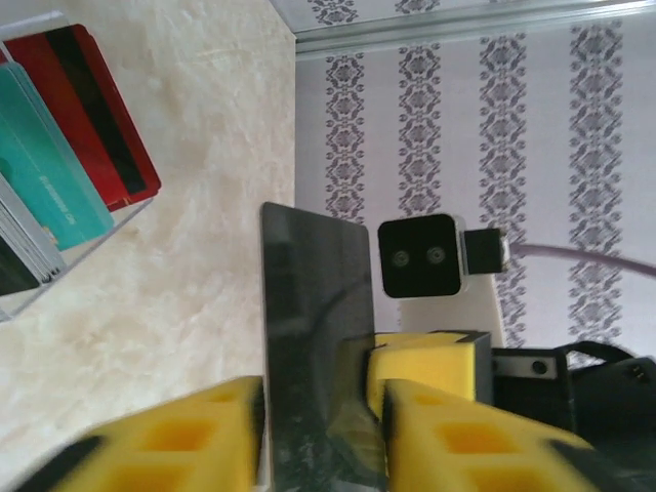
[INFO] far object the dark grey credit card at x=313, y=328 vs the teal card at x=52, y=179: the teal card
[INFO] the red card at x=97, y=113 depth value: 20.0 centimeters
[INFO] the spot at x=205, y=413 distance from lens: 7.1 centimeters
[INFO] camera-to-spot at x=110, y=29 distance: 29.1 centimeters
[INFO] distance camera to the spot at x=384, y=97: 71.5 centimeters
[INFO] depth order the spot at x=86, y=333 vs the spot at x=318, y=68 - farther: the spot at x=318, y=68
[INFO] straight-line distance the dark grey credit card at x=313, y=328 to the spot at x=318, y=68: 74.0 centimeters
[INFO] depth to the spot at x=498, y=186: 66.3 centimeters
